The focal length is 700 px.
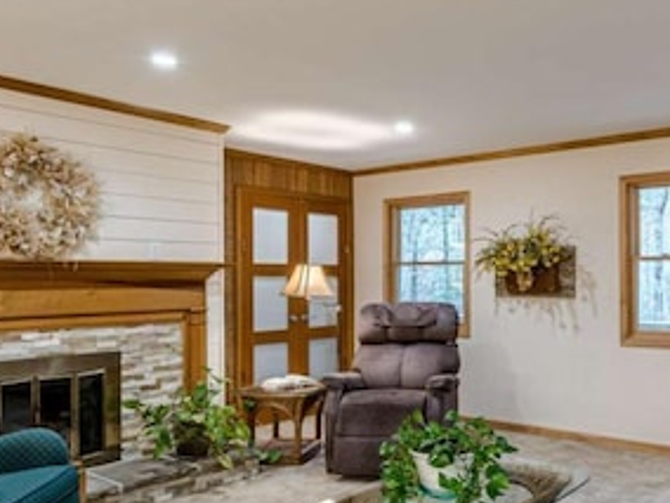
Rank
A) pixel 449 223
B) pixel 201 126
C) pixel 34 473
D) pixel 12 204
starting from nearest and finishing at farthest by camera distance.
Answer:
pixel 34 473 → pixel 12 204 → pixel 201 126 → pixel 449 223

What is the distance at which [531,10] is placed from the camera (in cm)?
281

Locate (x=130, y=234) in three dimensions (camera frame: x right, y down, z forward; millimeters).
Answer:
(-1237, -93, 4805)

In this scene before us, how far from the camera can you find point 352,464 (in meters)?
4.36

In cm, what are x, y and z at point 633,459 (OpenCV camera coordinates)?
(205, 143, 448)

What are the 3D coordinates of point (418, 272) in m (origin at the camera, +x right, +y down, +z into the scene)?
(0.80, 0.20, 6.43)

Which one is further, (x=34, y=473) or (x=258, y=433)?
(x=258, y=433)

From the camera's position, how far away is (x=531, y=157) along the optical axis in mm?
5509

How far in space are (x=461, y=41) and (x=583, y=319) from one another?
9.02ft

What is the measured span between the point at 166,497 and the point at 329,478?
0.94m

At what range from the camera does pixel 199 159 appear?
204 inches

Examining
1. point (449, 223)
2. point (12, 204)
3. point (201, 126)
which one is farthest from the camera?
point (449, 223)

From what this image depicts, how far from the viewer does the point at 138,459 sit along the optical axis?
4.65 meters

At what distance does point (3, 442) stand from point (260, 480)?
1.63 metres

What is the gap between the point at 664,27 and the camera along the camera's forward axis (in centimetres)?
287

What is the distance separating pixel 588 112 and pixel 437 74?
124cm

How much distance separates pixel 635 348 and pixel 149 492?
3.31 m

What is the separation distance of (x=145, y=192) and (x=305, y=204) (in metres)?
1.81

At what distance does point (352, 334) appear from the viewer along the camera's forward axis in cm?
670

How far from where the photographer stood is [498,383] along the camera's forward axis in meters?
5.66

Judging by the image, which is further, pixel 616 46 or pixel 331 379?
pixel 331 379

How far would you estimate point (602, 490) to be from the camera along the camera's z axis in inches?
152

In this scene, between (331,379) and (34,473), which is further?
(331,379)
